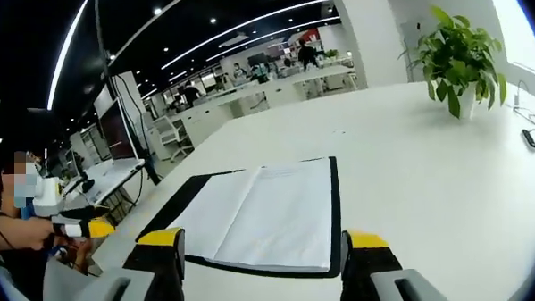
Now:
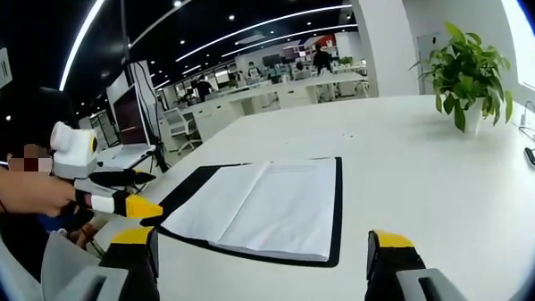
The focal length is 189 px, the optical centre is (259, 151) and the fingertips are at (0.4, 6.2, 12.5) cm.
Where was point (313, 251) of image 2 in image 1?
[312, 263]
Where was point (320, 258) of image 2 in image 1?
[320, 269]
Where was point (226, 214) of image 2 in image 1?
[220, 227]
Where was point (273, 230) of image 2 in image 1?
[270, 242]
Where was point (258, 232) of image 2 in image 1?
[255, 245]
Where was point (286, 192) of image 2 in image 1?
[280, 199]
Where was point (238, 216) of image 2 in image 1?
[233, 228]
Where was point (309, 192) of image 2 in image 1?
[305, 197]
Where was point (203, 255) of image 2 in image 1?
[199, 271]
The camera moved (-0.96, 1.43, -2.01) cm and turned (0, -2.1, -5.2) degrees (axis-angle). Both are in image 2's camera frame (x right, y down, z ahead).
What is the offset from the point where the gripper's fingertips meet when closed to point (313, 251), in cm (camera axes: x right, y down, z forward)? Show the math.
In image 1: (312, 263)
Lens distortion: too large to triangulate
Depth ≈ 23.3 cm
Right of the camera ≈ 7.7 cm
Down from the camera ≈ 14.3 cm
From the fingertips = (right, down, depth) - fingertips = (7.7, 14.3, 23.3) - (0.4, 6.2, 12.5) = (7.3, 8.1, 10.8) cm
Would closing now pinch that exact spot? no
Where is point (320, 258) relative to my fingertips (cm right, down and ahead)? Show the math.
In image 1: (320, 269)
Lens distortion: too large to triangulate
Depth ≈ 22.6 cm
Right of the camera ≈ 8.6 cm
Down from the camera ≈ 15.2 cm
From the fingertips = (right, down, depth) - fingertips = (8.6, 15.2, 22.6) - (0.4, 6.2, 12.5) = (8.2, 9.0, 10.1) cm
Would closing now pinch that exact spot? no
